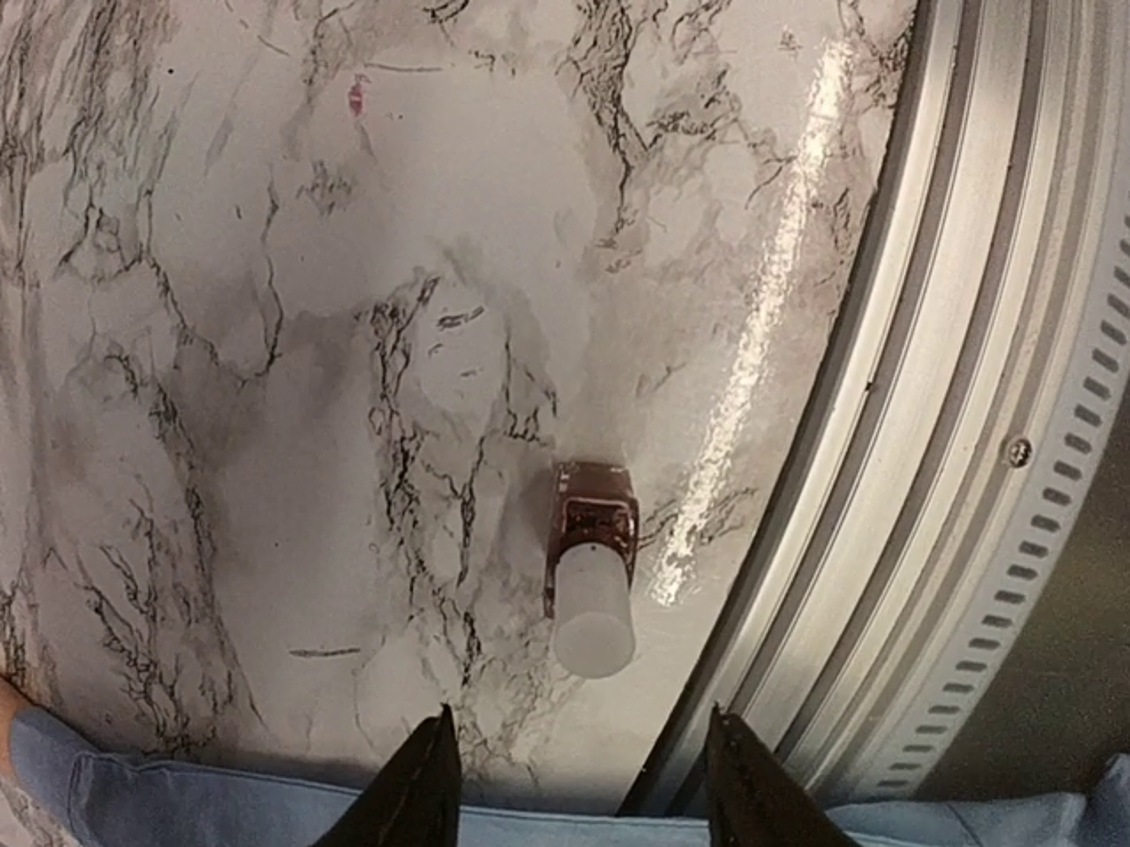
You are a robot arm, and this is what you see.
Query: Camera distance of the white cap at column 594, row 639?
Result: around 4.2 in
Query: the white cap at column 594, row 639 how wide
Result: around 0.6 in
